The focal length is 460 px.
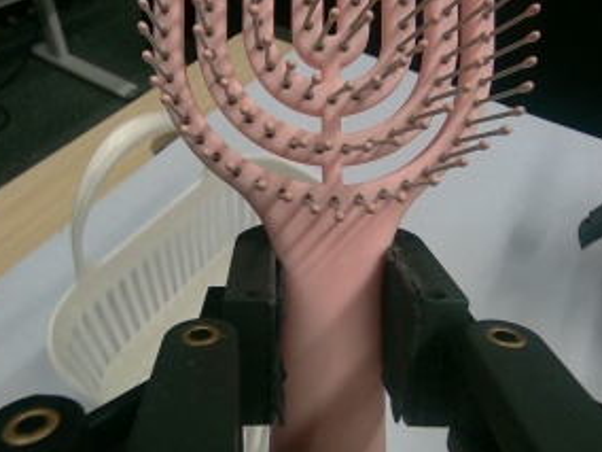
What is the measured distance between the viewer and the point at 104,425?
0.210 feet

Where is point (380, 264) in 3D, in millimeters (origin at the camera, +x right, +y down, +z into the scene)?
(16, 8, 92)

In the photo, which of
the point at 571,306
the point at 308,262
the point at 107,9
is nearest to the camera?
the point at 308,262

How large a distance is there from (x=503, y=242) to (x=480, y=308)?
74mm

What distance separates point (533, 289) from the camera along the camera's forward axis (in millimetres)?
358

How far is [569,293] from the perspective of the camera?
35.8 centimetres

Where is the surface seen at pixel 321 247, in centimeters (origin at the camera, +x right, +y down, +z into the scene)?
(0.4, 0.4, 8.8)

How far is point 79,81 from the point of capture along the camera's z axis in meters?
1.663

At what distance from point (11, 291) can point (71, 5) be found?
7.221 feet

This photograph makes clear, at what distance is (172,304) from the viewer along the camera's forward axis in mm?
293

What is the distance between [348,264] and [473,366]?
2.9 centimetres

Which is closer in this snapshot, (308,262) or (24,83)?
(308,262)

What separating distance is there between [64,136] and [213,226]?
139.6 centimetres

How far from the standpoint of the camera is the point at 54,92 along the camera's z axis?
5.282 feet

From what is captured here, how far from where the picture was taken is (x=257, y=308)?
0.075m

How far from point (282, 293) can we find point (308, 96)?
0.125 feet

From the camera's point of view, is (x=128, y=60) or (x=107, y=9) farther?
(x=107, y=9)

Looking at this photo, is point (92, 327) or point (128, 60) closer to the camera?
point (92, 327)

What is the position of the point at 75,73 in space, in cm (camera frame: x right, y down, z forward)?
(-83.9, -56.7, 168.0)

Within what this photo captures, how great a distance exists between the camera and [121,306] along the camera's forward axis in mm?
250

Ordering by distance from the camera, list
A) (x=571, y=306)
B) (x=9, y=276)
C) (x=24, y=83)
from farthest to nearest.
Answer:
(x=24, y=83) > (x=571, y=306) > (x=9, y=276)

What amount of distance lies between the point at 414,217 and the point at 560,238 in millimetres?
124

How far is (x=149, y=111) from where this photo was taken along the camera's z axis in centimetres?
48.9
